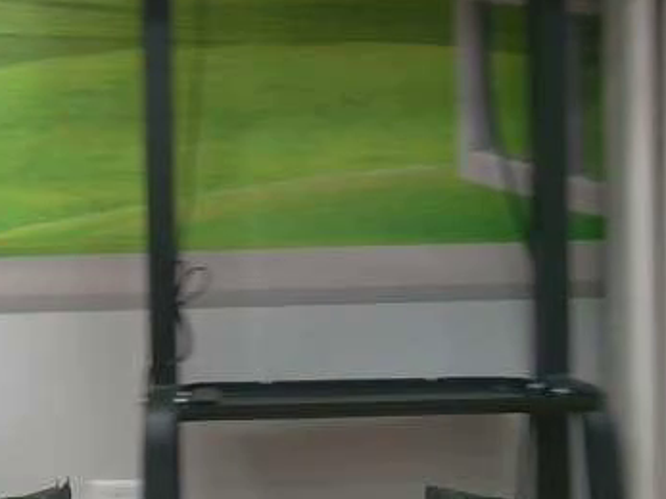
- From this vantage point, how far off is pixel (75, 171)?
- Approximately 110.5 cm
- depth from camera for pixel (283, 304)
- Approximately 112.8 cm
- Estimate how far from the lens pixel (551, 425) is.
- Approximately 103.2 cm
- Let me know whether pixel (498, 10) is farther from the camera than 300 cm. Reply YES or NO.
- NO
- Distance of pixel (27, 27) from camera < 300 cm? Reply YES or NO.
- YES
